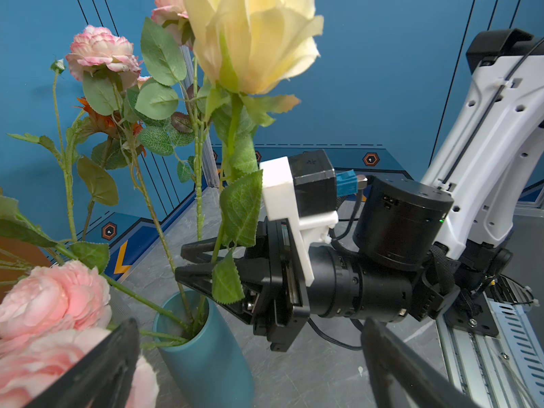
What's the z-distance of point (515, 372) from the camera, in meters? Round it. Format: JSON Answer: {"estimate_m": 0.39}
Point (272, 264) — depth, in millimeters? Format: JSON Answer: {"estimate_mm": 181}
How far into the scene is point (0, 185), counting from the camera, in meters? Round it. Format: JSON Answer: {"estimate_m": 0.37}
